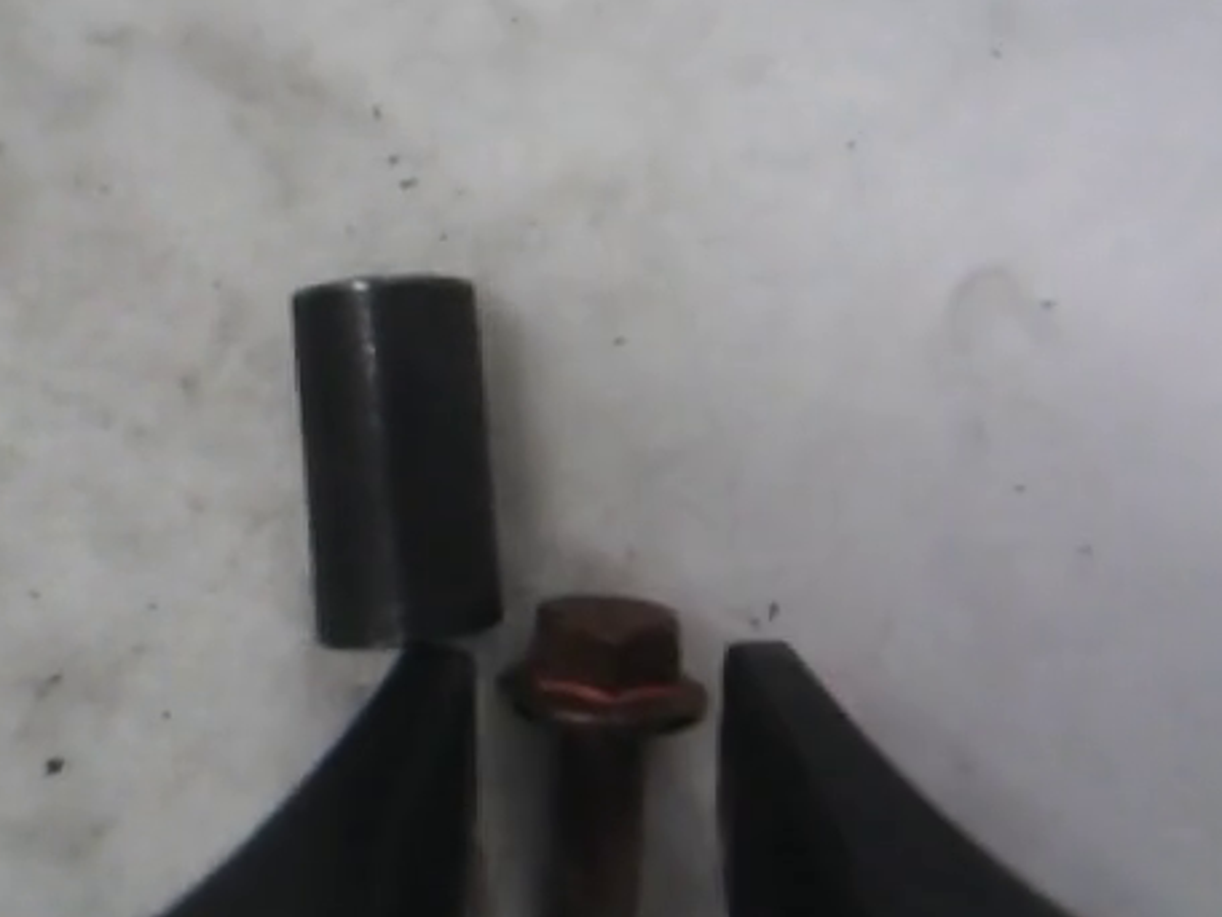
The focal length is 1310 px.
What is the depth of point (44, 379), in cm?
13.3
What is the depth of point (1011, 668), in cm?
13.9
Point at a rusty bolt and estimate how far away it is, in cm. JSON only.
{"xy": [593, 891], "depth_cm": 12.9}
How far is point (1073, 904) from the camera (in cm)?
13.8
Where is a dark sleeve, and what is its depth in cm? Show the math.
Position in the image: (392, 465)
Edge pixels: (306, 468), (487, 454)
Size in the image = √((487 − 306)² + (468 − 454)²) = 182 px
Actual size ≈ 1.7 cm
Depth = focal length × actual size ÷ size in the image = 1310 × 1.7 ÷ 182 = 12.2 cm
